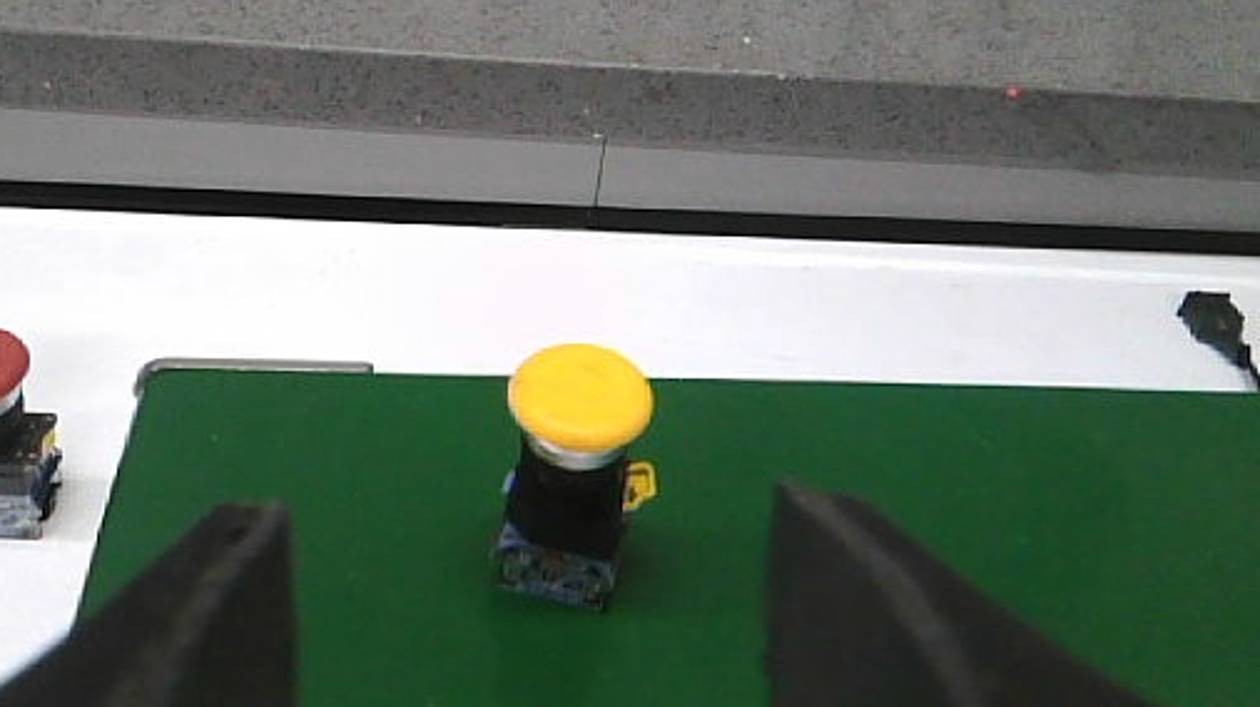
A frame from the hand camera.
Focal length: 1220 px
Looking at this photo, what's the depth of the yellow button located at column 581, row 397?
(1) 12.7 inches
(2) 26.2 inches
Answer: (1)
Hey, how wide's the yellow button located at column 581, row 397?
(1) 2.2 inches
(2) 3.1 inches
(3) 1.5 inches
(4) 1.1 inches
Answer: (3)
